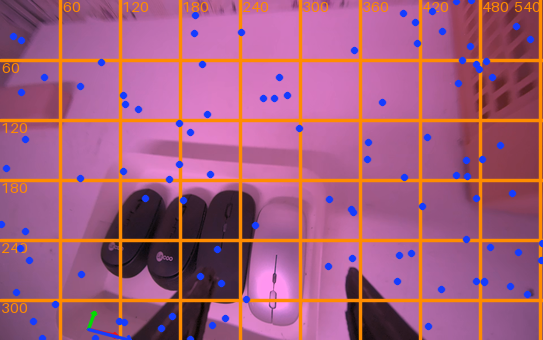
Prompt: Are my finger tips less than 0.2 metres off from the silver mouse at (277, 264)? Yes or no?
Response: yes

